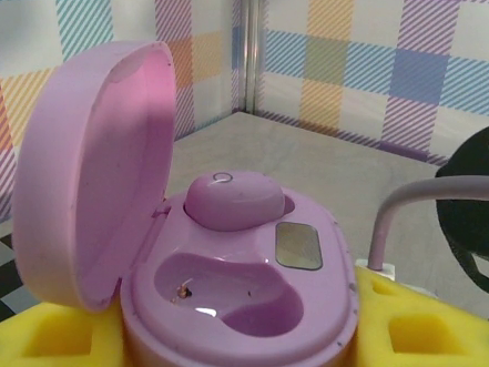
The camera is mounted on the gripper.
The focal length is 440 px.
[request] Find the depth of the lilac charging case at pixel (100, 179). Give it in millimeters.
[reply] Depth: 75 mm.
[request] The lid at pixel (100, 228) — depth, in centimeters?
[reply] The depth is 7.5 cm.
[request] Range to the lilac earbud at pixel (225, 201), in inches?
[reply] Somewhere near 3.4 in.
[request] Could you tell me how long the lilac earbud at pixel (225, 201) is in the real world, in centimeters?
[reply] Probably 2.0 cm.
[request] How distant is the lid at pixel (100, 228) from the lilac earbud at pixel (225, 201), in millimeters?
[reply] It comes to 25 mm.
